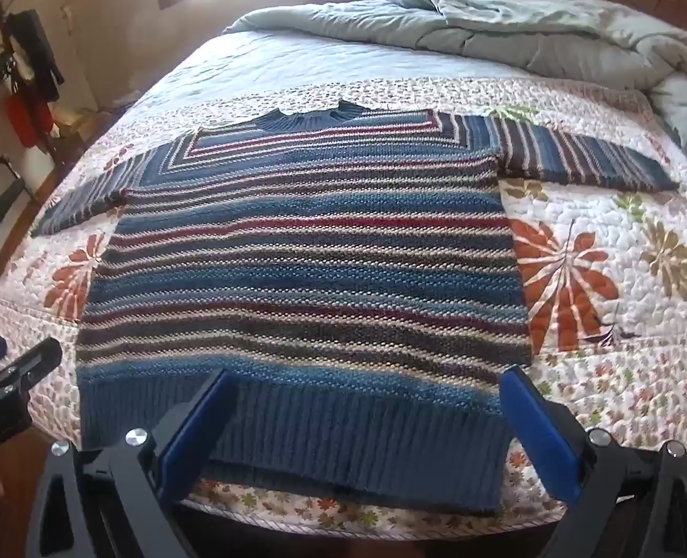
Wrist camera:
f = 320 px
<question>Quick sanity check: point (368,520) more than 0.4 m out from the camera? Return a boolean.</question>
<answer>False</answer>
